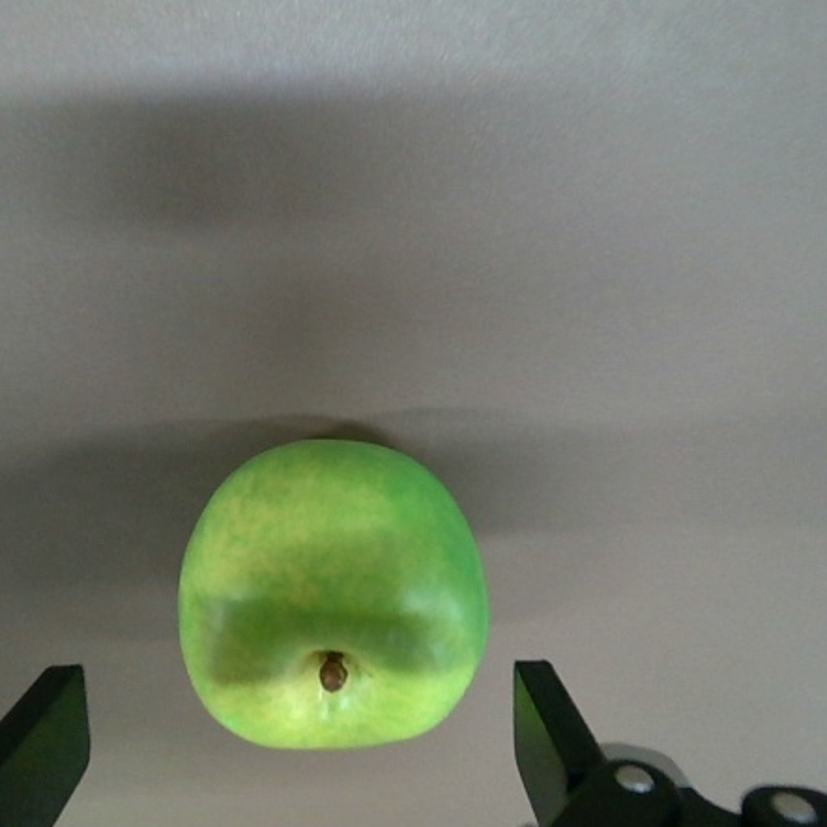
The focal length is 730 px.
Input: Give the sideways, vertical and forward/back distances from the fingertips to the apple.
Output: Right by 0.7 centimeters, then up by 1.5 centimeters, then forward by 0.5 centimeters.
